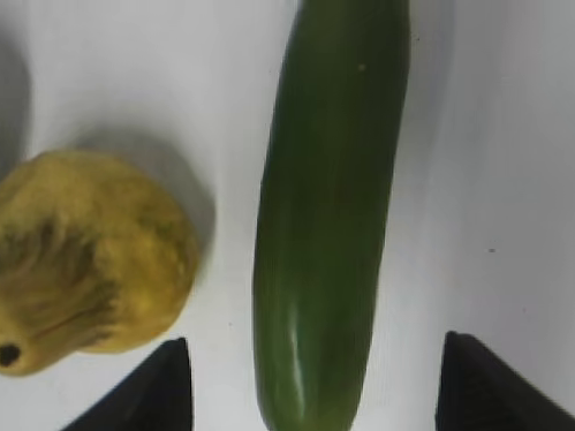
**Question:** After the wrist spins the camera 360 degrees about its viewing axis, where does the lumpy yellow pear near (x=88, y=256) appear, left or right?
Options: right | left
**Answer:** left

**Question:** If you walked around to the far side and faced the camera, would the cucumber near (x=328, y=173) be on your left or right relative to the lumpy yellow pear near (x=88, y=256)?
Options: left | right
**Answer:** left

